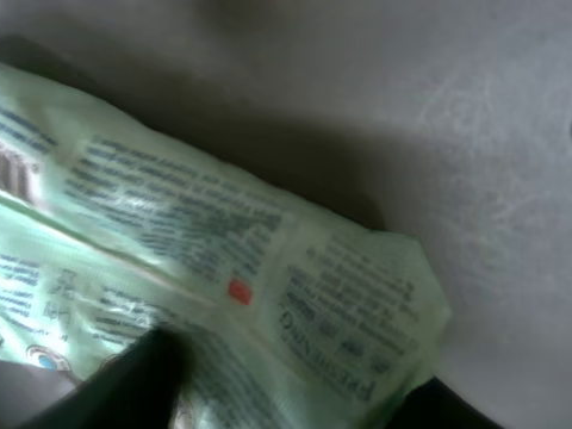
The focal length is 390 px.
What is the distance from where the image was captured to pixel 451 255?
94 millimetres

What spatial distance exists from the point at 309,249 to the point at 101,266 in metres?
0.05

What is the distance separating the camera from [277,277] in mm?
77

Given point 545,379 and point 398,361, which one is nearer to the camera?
point 398,361

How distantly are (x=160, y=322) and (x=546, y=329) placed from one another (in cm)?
9.2

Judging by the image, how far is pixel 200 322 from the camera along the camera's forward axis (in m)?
0.08

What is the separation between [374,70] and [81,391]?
8.1cm

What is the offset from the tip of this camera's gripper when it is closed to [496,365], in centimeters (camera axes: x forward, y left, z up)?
(0.8, -6.0, -0.5)

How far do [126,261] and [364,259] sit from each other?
0.166ft

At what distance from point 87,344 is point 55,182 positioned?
3.9 cm

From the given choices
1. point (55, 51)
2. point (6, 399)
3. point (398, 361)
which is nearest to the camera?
point (398, 361)

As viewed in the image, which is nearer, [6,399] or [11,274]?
[11,274]

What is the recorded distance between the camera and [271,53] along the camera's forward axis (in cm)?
8.3

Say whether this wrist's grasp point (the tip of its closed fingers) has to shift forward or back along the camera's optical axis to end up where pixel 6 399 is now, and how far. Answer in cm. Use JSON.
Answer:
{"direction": "forward", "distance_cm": 3.0}

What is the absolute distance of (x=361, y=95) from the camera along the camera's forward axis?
0.08 m

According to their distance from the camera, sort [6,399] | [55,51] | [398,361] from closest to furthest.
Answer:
[398,361] → [55,51] → [6,399]

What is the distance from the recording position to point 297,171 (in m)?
0.09

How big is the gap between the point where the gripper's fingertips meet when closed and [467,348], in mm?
53

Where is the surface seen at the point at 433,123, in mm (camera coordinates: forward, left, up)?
(83, -31, 19)

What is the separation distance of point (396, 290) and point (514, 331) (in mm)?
48

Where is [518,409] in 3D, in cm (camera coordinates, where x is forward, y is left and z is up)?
(10.6, -6.3, -5.3)

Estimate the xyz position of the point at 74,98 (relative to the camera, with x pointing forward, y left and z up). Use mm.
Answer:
(80, 45, 25)

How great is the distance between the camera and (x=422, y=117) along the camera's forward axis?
83mm

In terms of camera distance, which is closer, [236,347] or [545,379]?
[236,347]

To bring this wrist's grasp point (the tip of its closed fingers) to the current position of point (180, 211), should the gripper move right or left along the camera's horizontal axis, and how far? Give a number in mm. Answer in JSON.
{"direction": "left", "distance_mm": 17}

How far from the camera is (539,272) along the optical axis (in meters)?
0.09

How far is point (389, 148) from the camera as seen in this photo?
0.09 metres
